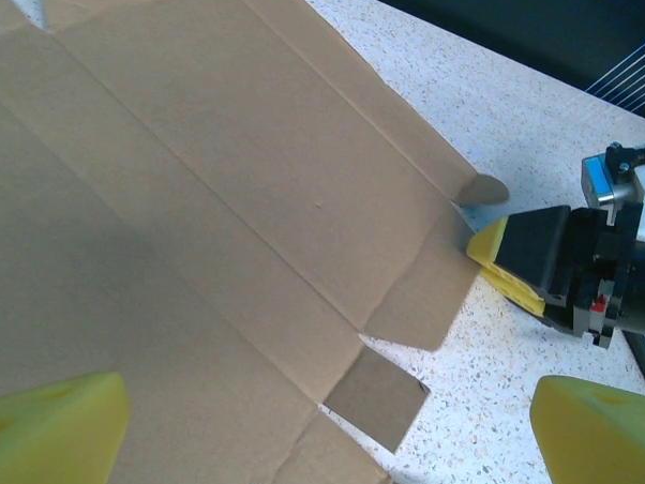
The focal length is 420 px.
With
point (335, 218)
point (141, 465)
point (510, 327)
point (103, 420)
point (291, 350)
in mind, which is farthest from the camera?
point (510, 327)

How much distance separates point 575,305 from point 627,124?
0.489 m

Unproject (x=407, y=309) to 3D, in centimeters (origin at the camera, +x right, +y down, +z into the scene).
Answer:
(5.8, 4.7, 28.6)

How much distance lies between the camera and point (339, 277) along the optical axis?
27.4 cm

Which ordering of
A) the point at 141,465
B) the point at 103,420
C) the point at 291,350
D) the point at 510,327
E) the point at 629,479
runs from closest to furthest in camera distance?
the point at 629,479 → the point at 103,420 → the point at 141,465 → the point at 291,350 → the point at 510,327

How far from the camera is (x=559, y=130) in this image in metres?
0.498

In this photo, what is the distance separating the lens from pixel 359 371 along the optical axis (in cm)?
25.1

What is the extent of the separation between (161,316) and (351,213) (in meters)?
0.148

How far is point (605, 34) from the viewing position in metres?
0.527

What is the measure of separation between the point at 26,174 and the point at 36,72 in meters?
0.071

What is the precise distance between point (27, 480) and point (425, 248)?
0.285 m

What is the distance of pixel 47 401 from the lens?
76 millimetres

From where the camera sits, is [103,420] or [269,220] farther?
[269,220]

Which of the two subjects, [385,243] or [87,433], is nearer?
[87,433]

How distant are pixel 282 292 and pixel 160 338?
2.89 inches

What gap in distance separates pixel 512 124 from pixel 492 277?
218 millimetres

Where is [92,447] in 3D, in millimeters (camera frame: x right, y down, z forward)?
(-45, 41, 81)

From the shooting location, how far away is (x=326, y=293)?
0.265m

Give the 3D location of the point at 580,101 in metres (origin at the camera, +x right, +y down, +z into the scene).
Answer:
(0.349, -0.191, 0.560)

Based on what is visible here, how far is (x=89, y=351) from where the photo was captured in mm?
196

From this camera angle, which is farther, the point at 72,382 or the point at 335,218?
the point at 335,218

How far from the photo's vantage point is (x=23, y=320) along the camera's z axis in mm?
190

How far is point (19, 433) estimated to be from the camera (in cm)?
6.5
